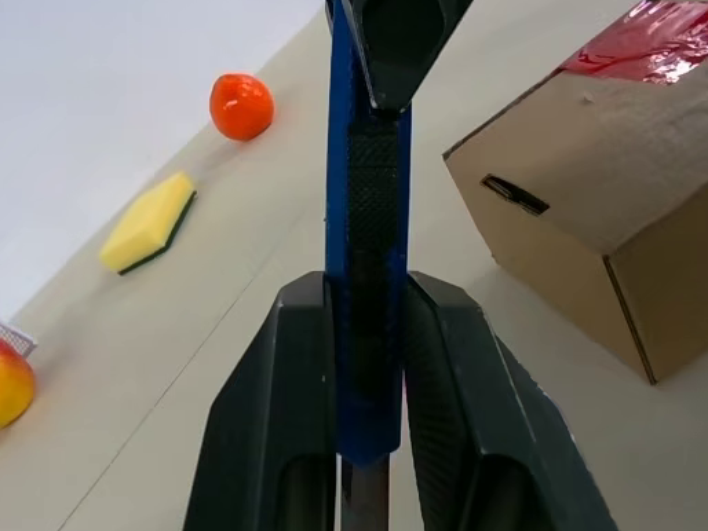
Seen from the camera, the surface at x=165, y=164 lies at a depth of 27 inches.
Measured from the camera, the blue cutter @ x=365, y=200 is 3 inches away.
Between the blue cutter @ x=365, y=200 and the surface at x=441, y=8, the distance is 1 inch.
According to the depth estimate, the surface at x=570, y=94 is 7 inches from the camera.
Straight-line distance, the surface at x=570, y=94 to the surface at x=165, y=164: 24 inches.
